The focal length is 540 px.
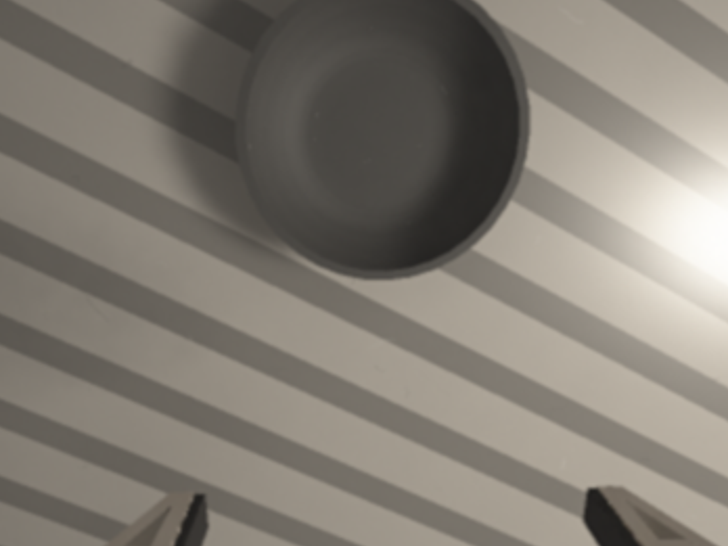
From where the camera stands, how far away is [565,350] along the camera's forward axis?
20.0 cm

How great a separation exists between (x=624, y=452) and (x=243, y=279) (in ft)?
0.535

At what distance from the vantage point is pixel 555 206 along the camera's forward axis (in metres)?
0.187

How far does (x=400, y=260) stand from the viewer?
0.564 ft

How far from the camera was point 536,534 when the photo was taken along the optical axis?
0.219 m

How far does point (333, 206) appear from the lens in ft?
0.583

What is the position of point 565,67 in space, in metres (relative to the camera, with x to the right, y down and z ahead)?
(0.063, -0.064, 0.177)

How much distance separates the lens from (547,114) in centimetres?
18.0

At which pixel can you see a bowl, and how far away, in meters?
(381, 124), 0.173 meters

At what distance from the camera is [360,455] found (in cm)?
20.5

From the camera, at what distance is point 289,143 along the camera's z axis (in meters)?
0.171

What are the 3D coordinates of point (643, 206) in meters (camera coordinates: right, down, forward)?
(0.095, -0.022, 0.189)
